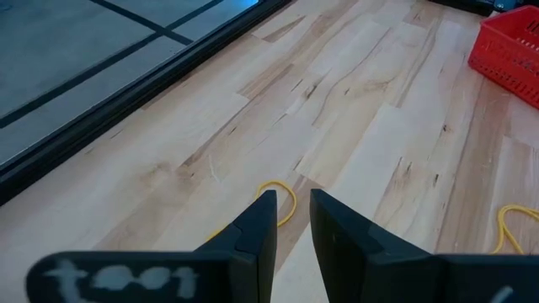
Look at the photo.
to point at the small red square plastic bin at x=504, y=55 how must the gripper move in left right and up down
A: right: 27.7 centimetres, down: 5.6 centimetres B: right: 27.7 centimetres, up: 5.6 centimetres C: left: 27.7 centimetres, up: 5.6 centimetres D: left: 27.7 centimetres, down: 5.6 centimetres
Answer:
B
